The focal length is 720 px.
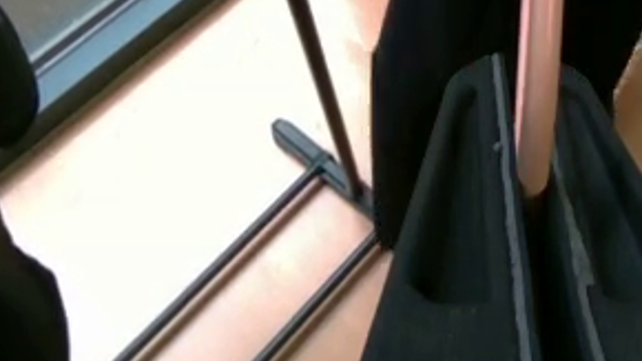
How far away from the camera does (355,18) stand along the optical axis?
138.6 centimetres

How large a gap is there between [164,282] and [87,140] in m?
0.32

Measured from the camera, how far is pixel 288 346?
3.707 feet

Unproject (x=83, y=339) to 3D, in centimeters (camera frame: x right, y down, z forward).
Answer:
(-34.9, 23.7, 120.4)

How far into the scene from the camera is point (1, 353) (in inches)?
23.06

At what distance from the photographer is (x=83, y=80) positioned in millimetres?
1374

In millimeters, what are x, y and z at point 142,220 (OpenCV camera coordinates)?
(-284, 61, 1274)

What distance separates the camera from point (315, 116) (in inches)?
51.22

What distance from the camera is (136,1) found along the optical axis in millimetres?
1427

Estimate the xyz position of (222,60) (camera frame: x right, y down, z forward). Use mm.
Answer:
(-178, -227, 1391)

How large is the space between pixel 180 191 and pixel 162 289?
0.549 ft

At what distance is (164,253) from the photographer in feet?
4.06

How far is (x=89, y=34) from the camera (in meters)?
1.41

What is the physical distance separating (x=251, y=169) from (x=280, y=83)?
0.18m

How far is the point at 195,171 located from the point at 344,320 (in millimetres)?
374

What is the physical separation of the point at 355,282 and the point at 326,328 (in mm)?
82

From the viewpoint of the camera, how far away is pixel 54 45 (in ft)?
4.59

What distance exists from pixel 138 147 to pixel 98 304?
0.909 ft
